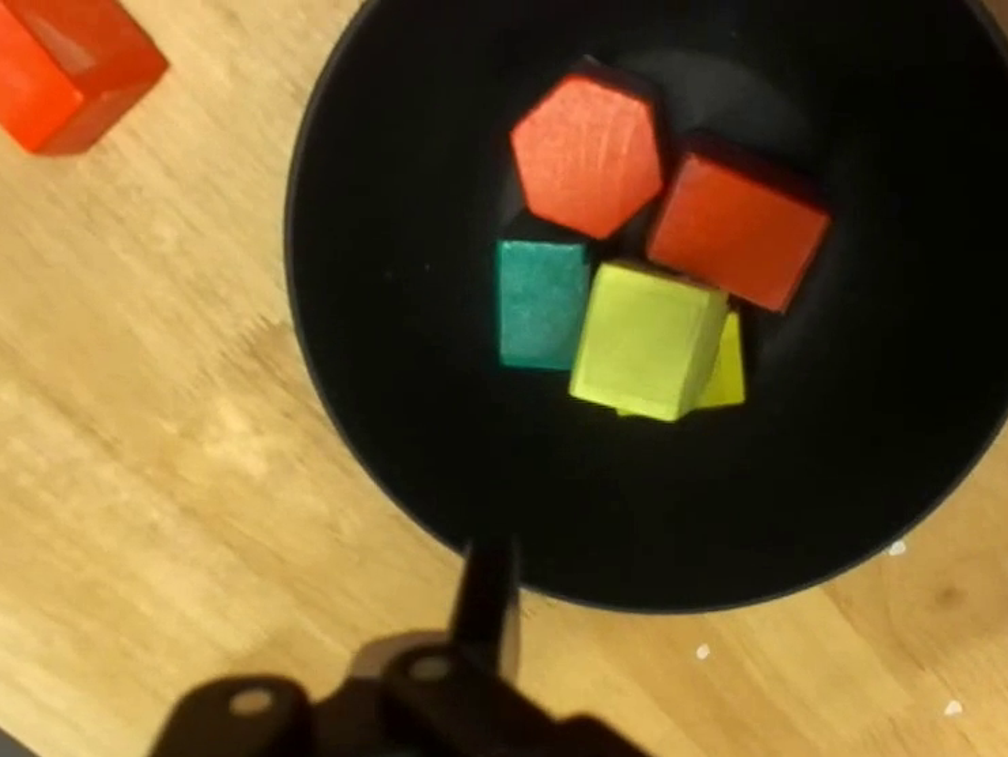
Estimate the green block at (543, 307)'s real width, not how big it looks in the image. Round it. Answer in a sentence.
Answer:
The real width of the green block at (543, 307) is roughly 2cm.
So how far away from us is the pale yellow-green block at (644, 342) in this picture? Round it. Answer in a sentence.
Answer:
The range from the camera to the pale yellow-green block at (644, 342) is 25cm.
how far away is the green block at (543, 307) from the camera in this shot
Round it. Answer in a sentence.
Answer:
The z-distance from the camera to the green block at (543, 307) is 26cm.
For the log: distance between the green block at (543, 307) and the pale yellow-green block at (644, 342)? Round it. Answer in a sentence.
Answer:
The straight-line distance between the green block at (543, 307) and the pale yellow-green block at (644, 342) is 3cm.
